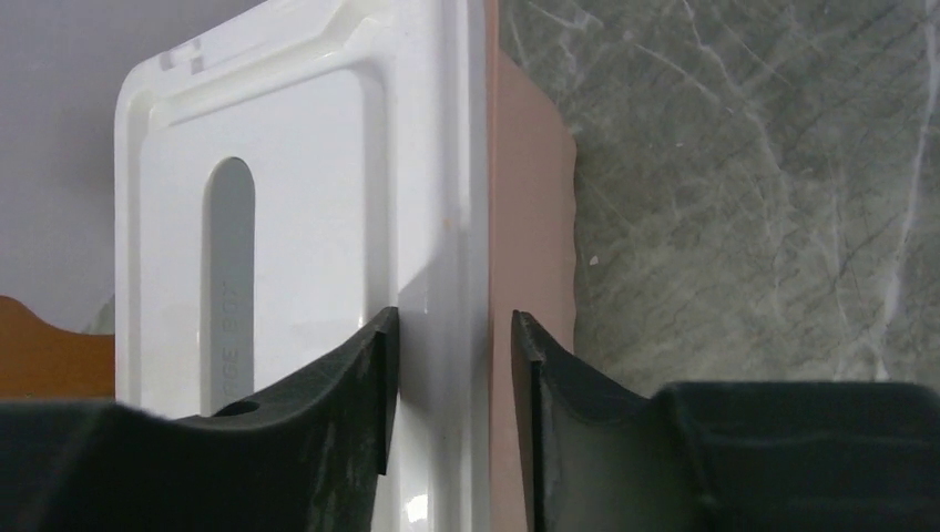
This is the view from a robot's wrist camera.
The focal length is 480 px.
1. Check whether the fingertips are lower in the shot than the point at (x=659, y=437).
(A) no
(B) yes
A
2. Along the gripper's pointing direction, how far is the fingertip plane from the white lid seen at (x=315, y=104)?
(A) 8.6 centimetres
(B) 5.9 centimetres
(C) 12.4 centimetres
B
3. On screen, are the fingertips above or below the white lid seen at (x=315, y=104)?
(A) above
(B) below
B
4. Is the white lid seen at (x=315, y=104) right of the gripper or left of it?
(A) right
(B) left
B
